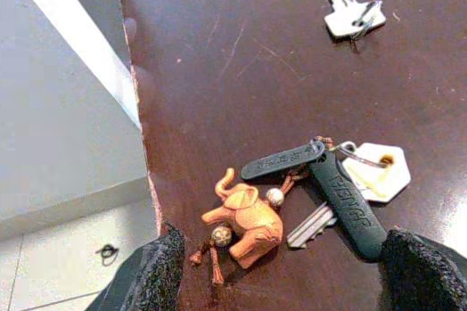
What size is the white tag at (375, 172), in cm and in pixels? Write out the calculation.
Physical span: about 2.0 cm
Opposite edges: (357, 185), (403, 153)
Span in pixels = sqrt((403 - 357)^2 + (185 - 153)^2) = 56 px
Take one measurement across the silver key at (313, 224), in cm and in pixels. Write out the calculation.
Physical span: about 2.0 cm
Opposite edges: (288, 246), (331, 210)
Span in pixels = sqrt((331 - 288)^2 + (246 - 210)^2) = 56 px
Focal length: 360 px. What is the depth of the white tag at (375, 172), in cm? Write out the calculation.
Depth = focal length * physical span / span in pixels = 360 * 2.0 / 56 = 12.9 cm
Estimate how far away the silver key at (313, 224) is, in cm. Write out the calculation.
Depth = focal length * physical span / span in pixels = 360 * 2.0 / 56 = 12.9 cm
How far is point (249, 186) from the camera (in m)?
0.12
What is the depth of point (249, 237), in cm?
11.1
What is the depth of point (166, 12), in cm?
21.7
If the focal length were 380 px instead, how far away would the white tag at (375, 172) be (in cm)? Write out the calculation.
Depth = focal length * physical span / span in pixels = 380 * 2.0 / 56 = 13.6 cm
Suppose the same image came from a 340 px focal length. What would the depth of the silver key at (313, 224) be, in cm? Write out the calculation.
Depth = focal length * physical span / span in pixels = 340 * 2.0 / 56 = 12.1 cm
